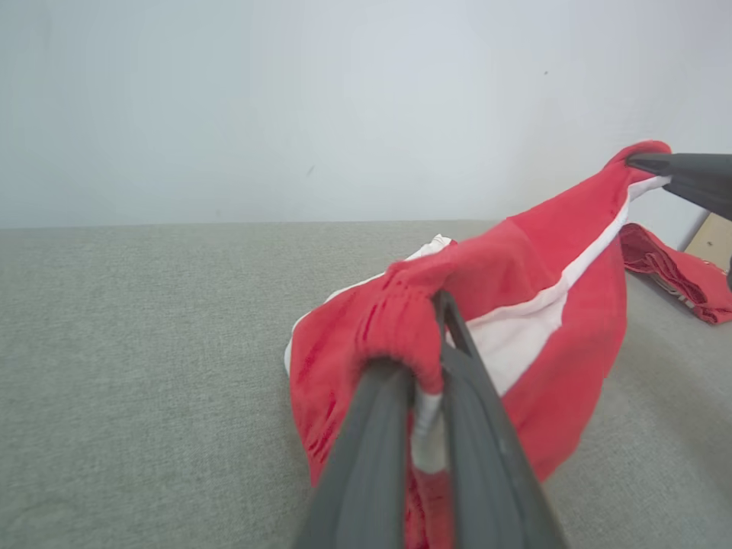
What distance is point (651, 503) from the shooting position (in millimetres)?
185

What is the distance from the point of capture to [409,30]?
47.9cm

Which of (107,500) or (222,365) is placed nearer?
(107,500)

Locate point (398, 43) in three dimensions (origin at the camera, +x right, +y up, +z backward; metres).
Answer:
(0.044, 0.311, -0.484)

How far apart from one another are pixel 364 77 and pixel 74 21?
31.1 cm

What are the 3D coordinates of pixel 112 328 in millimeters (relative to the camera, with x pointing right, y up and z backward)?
(-142, -30, -225)

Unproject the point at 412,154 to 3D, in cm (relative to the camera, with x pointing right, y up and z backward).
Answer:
(7.7, 19.4, -58.4)

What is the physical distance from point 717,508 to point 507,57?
0.601 metres

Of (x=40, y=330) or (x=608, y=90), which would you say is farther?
(x=608, y=90)

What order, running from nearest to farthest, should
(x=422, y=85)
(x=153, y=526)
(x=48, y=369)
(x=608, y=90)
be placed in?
(x=153, y=526)
(x=48, y=369)
(x=422, y=85)
(x=608, y=90)

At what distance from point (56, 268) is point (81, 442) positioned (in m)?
0.149

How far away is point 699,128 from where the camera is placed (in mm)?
835

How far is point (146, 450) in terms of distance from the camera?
0.562 feet

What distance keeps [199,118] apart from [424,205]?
1.187 feet

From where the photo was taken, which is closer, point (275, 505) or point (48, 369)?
point (275, 505)

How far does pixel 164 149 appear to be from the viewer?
464 millimetres

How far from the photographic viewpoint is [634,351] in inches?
11.20

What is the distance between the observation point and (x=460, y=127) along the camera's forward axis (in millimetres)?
589

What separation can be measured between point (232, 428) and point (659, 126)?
1.048 metres

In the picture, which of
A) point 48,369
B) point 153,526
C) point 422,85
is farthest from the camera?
point 422,85

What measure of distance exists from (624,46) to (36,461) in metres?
0.914

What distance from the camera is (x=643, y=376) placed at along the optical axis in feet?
0.864

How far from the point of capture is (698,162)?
0.667 ft
